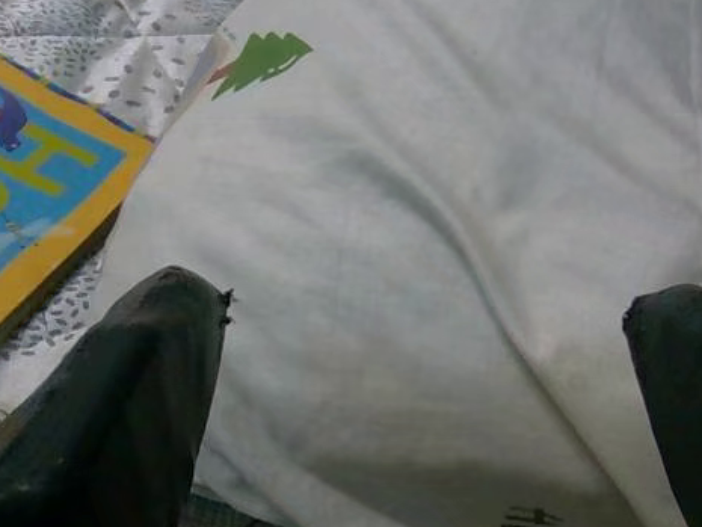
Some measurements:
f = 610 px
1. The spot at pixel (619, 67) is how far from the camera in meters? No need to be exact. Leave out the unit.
0.21
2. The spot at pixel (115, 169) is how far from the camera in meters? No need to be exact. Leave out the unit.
0.34
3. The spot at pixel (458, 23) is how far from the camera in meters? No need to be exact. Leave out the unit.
0.23
